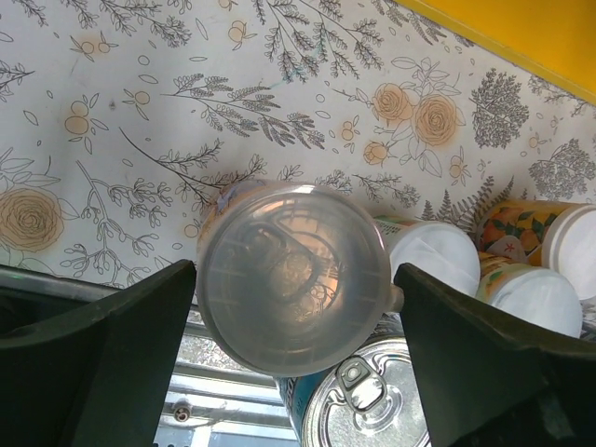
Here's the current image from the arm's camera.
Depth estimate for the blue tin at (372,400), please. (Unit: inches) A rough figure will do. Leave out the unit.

7

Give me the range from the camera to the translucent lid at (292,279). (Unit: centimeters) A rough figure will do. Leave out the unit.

12

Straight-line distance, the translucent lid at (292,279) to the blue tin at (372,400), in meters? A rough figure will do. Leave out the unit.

0.09

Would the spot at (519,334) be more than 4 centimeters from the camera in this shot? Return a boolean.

True

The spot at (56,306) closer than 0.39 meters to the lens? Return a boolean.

True

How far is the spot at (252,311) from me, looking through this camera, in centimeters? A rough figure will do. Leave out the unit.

12

